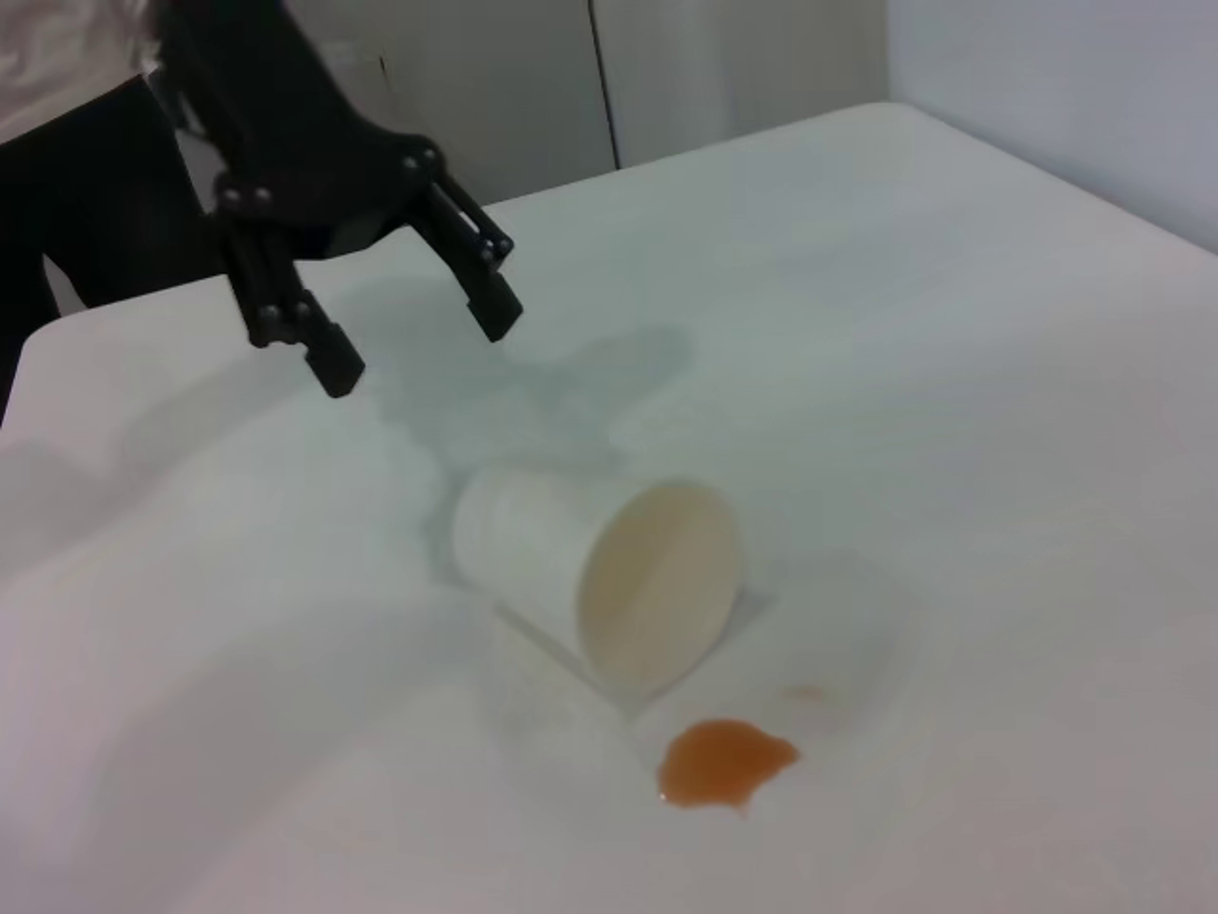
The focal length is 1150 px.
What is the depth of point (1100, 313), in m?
0.57
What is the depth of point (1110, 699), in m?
0.37
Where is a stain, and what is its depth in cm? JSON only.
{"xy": [722, 762], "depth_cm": 37.1}
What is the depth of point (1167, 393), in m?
0.51
